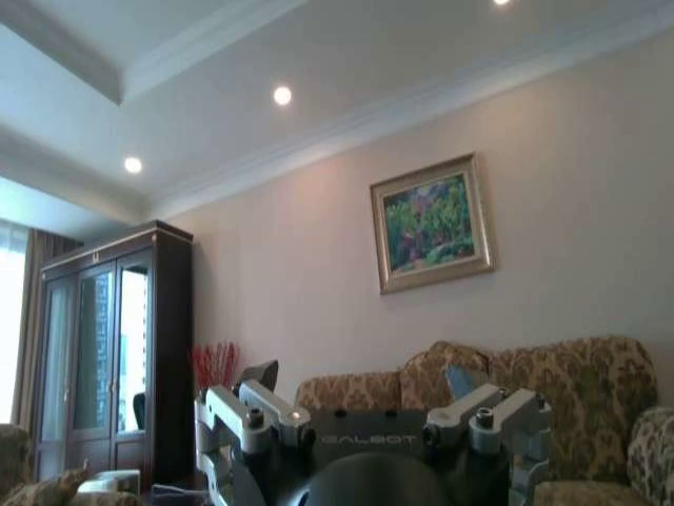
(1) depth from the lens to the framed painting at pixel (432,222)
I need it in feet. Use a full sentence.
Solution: The camera is 8.2 ft from the framed painting at pixel (432,222).
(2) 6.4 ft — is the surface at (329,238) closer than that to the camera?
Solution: No
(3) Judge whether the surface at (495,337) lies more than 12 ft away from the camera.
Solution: No
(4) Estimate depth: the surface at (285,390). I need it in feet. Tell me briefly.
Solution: About 8.7 ft from the camera.
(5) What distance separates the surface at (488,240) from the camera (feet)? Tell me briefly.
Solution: It's about 7.7 ft away.
